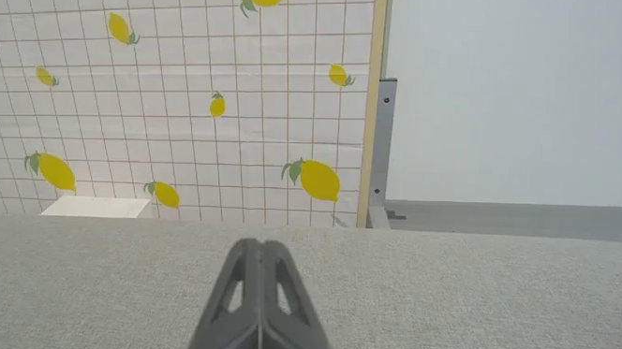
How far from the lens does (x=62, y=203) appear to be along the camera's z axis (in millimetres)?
982

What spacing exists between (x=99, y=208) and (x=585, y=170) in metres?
1.058

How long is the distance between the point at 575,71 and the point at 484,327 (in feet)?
2.779

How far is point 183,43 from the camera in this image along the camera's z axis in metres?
0.866

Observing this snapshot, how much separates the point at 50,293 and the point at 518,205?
1040 millimetres

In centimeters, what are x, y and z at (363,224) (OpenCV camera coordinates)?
(10.8, 10.4, 98.6)

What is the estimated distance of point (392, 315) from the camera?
12.82 inches

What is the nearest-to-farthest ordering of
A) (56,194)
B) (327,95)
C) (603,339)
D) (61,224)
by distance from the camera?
1. (603,339)
2. (61,224)
3. (327,95)
4. (56,194)

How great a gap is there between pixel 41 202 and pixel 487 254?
38.93 inches

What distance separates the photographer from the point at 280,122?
35.99 inches

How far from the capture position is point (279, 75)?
2.887ft

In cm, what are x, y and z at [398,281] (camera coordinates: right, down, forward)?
(6.7, 8.4, 37.0)

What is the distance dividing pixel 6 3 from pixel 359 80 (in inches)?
27.41

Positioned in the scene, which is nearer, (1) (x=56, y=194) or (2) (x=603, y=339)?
(2) (x=603, y=339)

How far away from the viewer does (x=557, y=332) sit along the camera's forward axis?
12.61 inches

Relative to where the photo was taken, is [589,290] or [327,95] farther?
[327,95]

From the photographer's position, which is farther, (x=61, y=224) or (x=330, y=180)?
(x=330, y=180)

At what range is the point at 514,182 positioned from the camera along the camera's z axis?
110.3cm

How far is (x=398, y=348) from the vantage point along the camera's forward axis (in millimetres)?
295

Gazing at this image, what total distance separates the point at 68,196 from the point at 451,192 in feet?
2.890

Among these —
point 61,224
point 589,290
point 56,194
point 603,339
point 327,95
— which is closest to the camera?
point 603,339

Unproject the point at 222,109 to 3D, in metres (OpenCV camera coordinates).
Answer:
(-0.174, -0.127, 0.909)

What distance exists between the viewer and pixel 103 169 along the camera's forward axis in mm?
976
